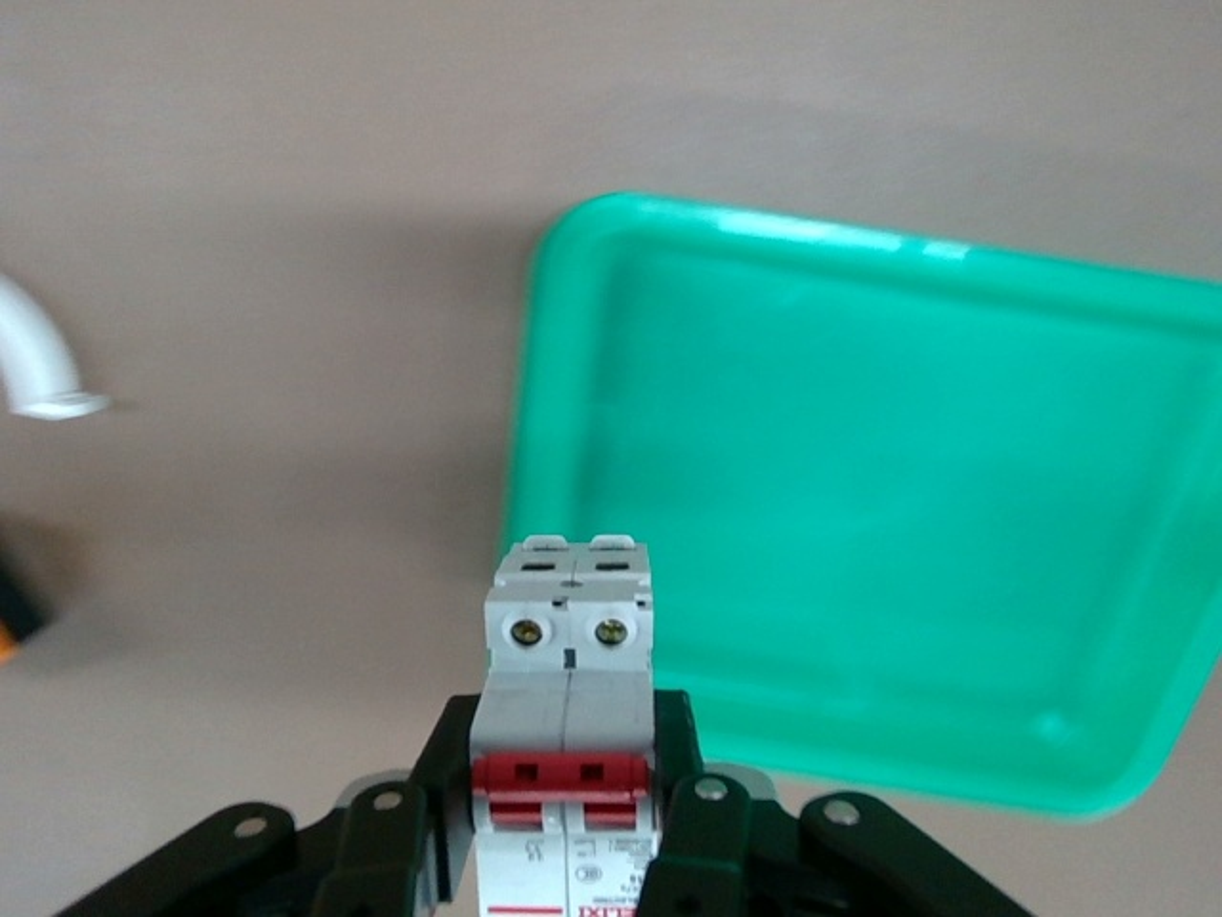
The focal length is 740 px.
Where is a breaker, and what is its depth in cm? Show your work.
Position in the image: (562, 730)
Endpoints: (471, 729), (653, 724)
Span in pixels = sqrt((653 - 471)^2 + (729 - 724)^2) = 182 px
Physical span: about 3.3 cm
Distance from the camera = focal length * physical span / span in pixels = 740 * 3.3 / 182 = 13.4 cm
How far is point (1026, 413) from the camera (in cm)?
33.1
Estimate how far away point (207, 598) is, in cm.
39.3
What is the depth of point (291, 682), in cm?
40.8
